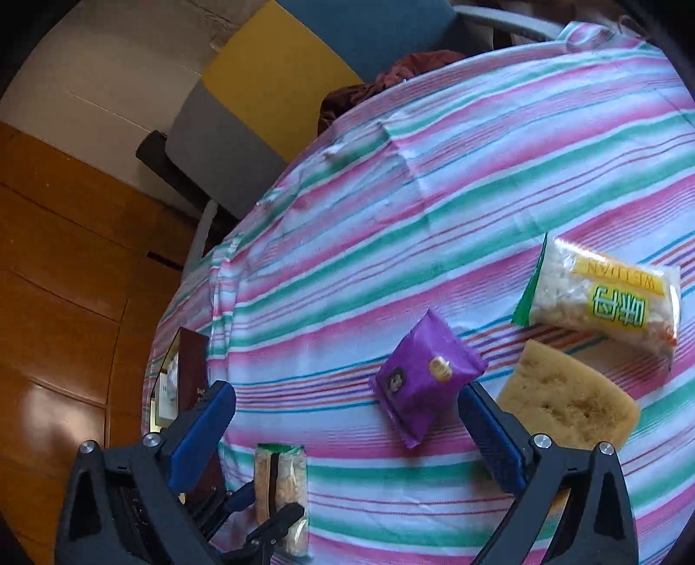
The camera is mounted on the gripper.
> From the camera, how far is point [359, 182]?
0.265 meters
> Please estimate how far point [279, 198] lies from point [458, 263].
0.266 meters
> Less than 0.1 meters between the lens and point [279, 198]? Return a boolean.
false
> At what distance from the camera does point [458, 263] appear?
0.167 meters
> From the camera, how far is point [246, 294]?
0.337 meters
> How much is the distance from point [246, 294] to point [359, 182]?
0.201 meters
